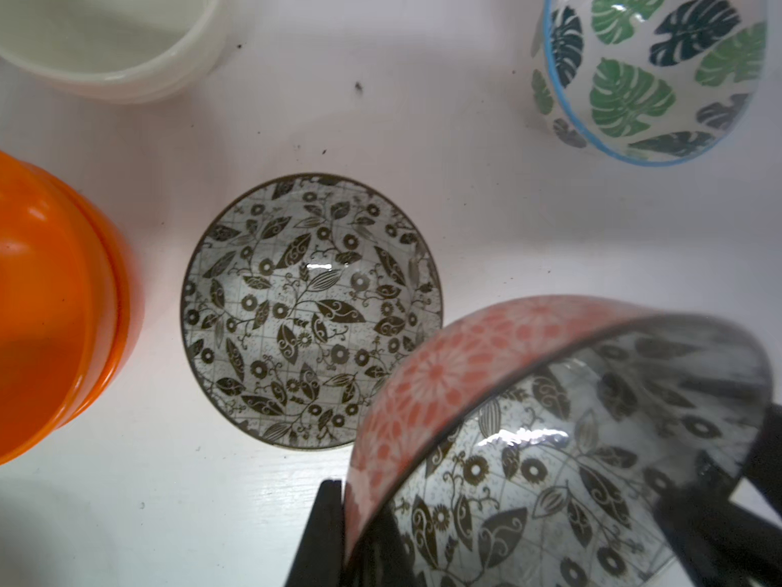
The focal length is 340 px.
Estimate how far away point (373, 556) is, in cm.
6.7
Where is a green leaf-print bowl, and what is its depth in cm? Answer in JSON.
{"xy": [646, 72], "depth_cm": 20.9}
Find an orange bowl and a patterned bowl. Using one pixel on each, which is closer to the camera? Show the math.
Orange bowl: at (0, 306), depth: about 16.3 cm
Patterned bowl: at (311, 295), depth: about 19.4 cm
Compare the depths: 16.3 < 19.4
Answer: orange bowl
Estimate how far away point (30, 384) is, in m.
0.159
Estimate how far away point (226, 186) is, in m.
0.198
